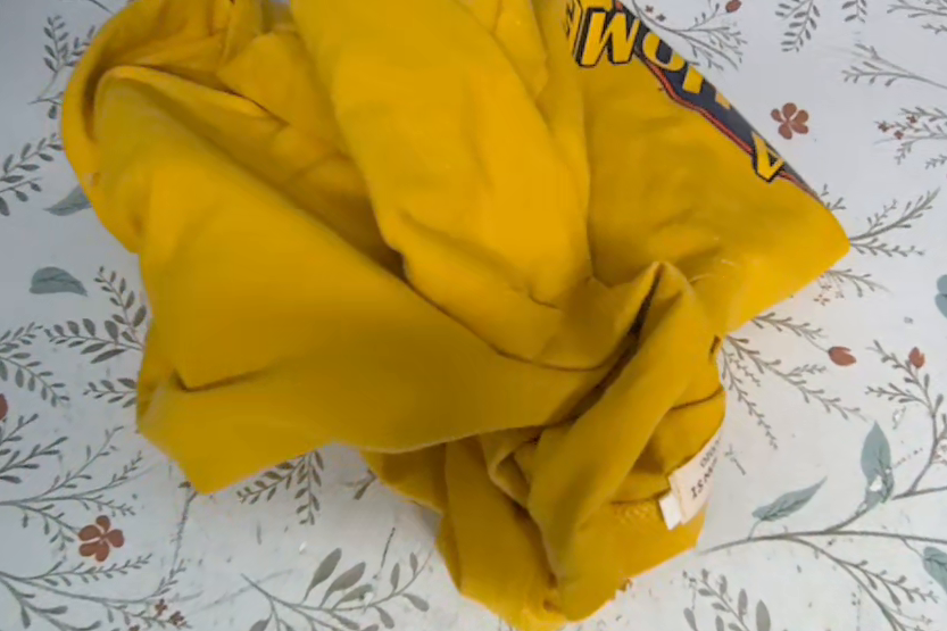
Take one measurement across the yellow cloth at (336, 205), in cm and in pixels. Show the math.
True size ≈ 24.0 cm
Edge pixels: (76, 71), (723, 406)
Size in pixels = √((723 − 76)² + (406 − 71)²) = 729 px
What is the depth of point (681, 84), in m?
0.288
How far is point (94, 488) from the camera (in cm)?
26.6
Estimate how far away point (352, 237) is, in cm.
23.6
